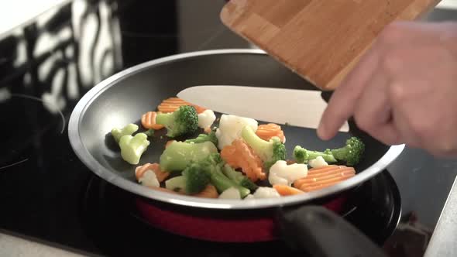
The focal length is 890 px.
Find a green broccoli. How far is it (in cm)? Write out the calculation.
Position in the image: (334, 154)
Edges: (293, 156), (364, 150)
Size in pixels = sqrt((364 - 293)**2 + (156 - 150)**2) = 71 px
Physical size ~ 5.7 cm
Depth = focal length * physical size / size in pixels = 890 * 5.7 / 71 = 71.5 cm
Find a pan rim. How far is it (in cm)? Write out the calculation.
Position in the image: (193, 200)
Edges: (70, 121), (372, 176)
Size in pixels = sqrt((372 - 70)**2 + (176 - 121)**2) = 307 px
Physical size ~ 21.1 cm
Depth = focal length * physical size / size in pixels = 890 * 21.1 / 307 = 61.2 cm
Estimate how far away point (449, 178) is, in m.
0.693
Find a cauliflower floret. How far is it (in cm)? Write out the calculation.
Position in the image: (232, 128)
Edges: (217, 137), (252, 118)
Size in pixels = sqrt((252 - 217)**2 + (137 - 118)**2) = 40 px
Physical size ~ 3.3 cm
Depth = focal length * physical size / size in pixels = 890 * 3.3 / 40 = 73.4 cm
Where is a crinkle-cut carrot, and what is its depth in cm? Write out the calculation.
Position in the image: (324, 177)
Edges: (293, 186), (355, 169)
Size in pixels = sqrt((355 - 293)**2 + (186 - 169)**2) = 64 px
Physical size ~ 4.9 cm
Depth = focal length * physical size / size in pixels = 890 * 4.9 / 64 = 68.1 cm
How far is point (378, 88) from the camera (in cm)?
53.9
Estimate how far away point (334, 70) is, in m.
0.655
